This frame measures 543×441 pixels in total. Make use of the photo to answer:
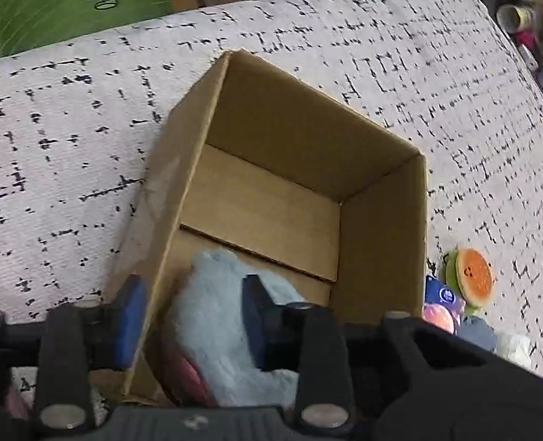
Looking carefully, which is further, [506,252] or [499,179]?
[499,179]

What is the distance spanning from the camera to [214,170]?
0.314m

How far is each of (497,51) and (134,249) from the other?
688mm

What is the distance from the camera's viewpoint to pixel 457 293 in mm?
384

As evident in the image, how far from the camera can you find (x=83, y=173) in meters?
0.264

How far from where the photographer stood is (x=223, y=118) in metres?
0.293

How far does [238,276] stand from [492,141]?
1.476ft

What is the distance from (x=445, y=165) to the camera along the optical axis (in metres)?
0.453

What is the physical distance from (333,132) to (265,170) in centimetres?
6.9

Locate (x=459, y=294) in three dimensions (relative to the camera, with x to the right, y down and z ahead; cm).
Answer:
(17.5, 6.9, 38.3)

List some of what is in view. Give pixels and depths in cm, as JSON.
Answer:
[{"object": "fluffy light blue plush toy", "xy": [229, 337], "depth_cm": 21.8}, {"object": "open cardboard box", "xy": [319, 114], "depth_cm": 27.7}]

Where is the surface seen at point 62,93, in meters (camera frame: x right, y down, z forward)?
(-0.139, -0.085, 0.268)

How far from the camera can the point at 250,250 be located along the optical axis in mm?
304

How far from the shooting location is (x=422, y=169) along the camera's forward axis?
0.944 feet

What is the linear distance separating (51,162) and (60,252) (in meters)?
0.058

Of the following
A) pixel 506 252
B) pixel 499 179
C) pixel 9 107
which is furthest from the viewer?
pixel 499 179

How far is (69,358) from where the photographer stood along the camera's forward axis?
2.93 inches

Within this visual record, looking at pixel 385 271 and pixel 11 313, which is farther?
pixel 385 271
